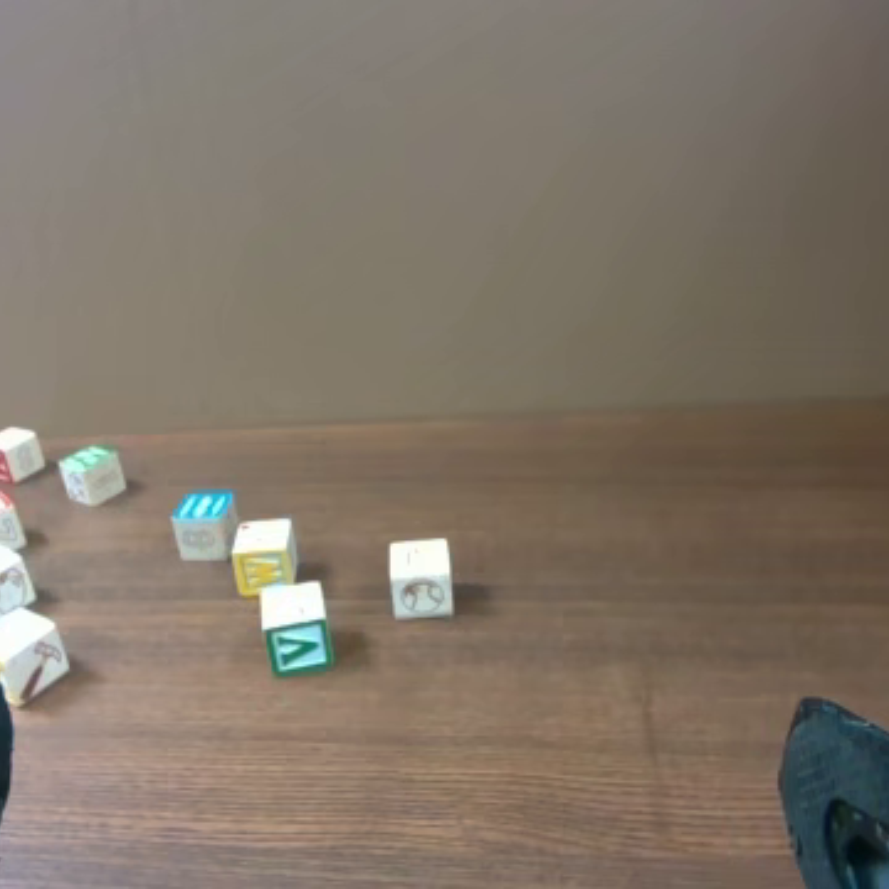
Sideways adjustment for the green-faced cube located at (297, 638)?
The horizontal offset in the image from the tool tip to the green-faced cube located at (297, 638) is 4.8 centimeters left.

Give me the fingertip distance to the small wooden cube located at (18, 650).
From the end effector fingertips to the small wooden cube located at (18, 650) it is 32.9 centimeters.

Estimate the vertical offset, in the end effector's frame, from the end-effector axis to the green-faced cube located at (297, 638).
For the arm to point straight at the green-faced cube located at (297, 638), its up/down shift in gripper coordinates is 16.6 centimeters down.

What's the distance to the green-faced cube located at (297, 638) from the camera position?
From the lens, the green-faced cube located at (297, 638) is about 37.1 centimeters away.

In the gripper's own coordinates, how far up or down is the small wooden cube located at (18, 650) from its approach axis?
In the gripper's frame, the vertical correction needed to align with the small wooden cube located at (18, 650) is 16.9 centimeters down.

